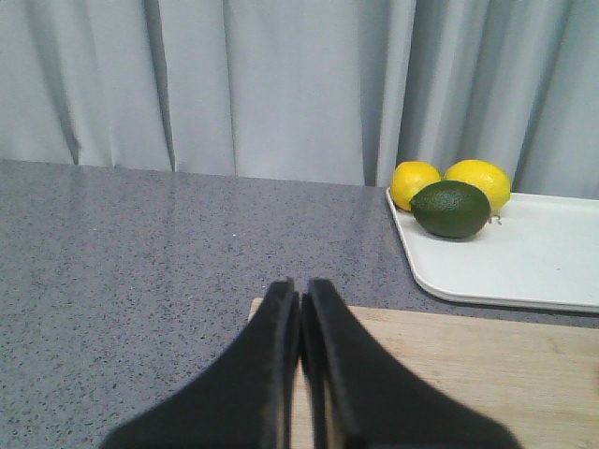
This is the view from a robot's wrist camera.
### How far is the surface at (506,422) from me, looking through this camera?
285 millimetres.

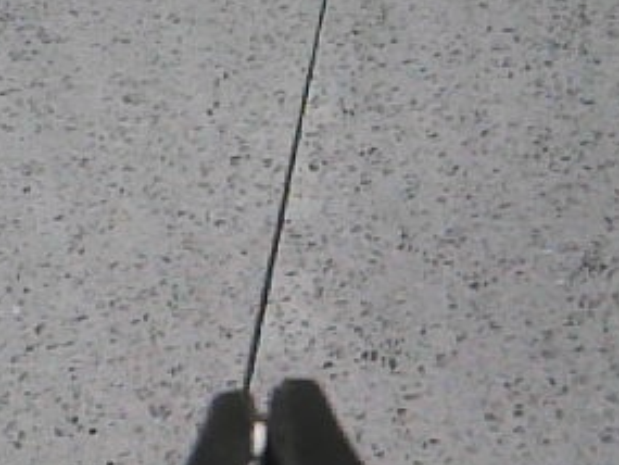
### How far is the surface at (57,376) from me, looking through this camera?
277 millimetres.

